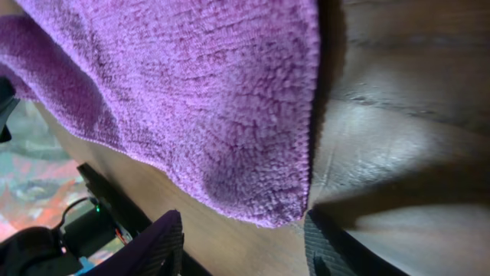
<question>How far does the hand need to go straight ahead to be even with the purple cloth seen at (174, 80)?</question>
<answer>Approximately 32 millimeters</answer>
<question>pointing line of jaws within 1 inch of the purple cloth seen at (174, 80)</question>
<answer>No</answer>
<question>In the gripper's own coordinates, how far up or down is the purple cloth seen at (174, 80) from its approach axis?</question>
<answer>Up 50 millimeters</answer>
